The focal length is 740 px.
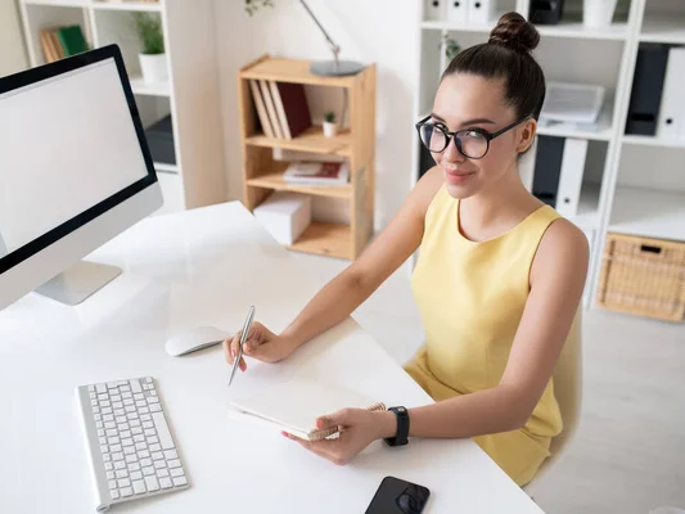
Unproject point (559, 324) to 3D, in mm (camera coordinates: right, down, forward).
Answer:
(385, 120, 1316)

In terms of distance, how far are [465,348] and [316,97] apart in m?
2.09

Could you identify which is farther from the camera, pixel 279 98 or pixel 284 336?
pixel 279 98

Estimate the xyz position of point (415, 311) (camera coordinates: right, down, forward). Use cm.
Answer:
(29, 22, 295)

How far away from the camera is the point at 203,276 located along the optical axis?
5.74 feet

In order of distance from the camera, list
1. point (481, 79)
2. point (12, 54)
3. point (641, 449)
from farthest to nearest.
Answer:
point (12, 54), point (641, 449), point (481, 79)

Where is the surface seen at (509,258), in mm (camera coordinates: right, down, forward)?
(321, 4, 1421)

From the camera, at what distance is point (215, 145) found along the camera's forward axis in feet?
11.7

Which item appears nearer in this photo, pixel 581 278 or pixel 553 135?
pixel 581 278

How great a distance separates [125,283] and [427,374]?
73 cm

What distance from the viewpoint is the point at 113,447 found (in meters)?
1.19

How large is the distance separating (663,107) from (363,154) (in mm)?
1196

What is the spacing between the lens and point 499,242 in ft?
4.71

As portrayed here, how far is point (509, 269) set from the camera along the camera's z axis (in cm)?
141

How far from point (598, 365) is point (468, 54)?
165 cm

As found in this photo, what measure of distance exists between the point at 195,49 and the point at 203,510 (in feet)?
8.47

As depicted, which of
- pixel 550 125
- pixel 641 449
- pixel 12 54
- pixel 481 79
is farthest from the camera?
pixel 12 54

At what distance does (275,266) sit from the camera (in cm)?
179

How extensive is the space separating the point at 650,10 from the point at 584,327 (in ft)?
4.02

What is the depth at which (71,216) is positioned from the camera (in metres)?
1.59

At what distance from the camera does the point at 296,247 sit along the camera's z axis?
337 centimetres

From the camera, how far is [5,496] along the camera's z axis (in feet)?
3.65

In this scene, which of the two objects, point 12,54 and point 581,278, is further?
point 12,54
